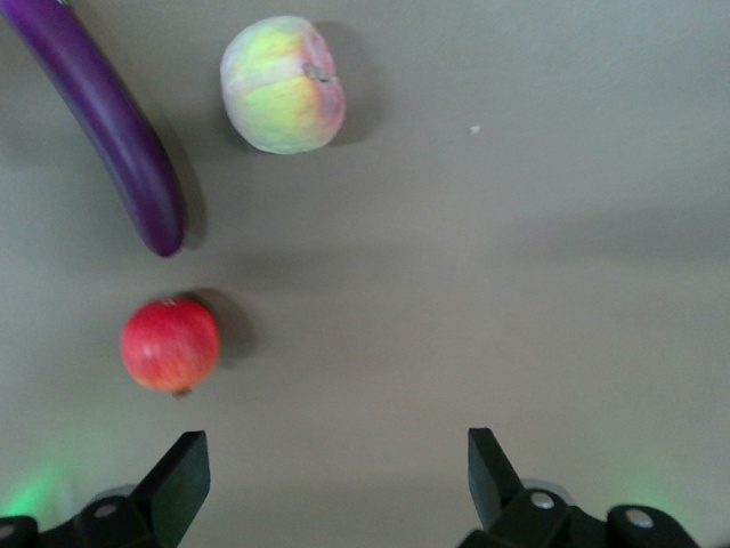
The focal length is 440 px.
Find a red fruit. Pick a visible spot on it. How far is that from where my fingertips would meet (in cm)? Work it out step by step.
Where the fingertips would meet: pixel (338, 436), depth: about 16.4 cm
Red fruit: pixel (170, 345), depth: about 34.2 cm
Forward = object depth - fingertip depth = 34.2 - 16.4 = 17.8 cm
Right of the fingertips: about -14.3 cm
Down from the fingertips: about -0.6 cm
Total distance = sqrt(forward^2 + right^2 + down^2) = sqrt(17.8^2 + (-14.3)^2 + (-0.6)^2) = 22.8 cm
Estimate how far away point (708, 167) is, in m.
0.299
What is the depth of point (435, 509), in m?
0.498
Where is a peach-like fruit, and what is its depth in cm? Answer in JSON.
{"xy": [283, 83], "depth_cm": 24.0}
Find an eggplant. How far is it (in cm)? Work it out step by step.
Position in the image: (108, 120)
Edge pixels: (84, 129), (133, 98)
Span in pixels = sqrt((133 - 84)^2 + (129 - 98)^2) = 58 px
True span: about 3.8 cm
Depth = focal length * true span / span in pixels = 440 * 3.8 / 58 = 28.8 cm
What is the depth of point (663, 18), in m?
0.264
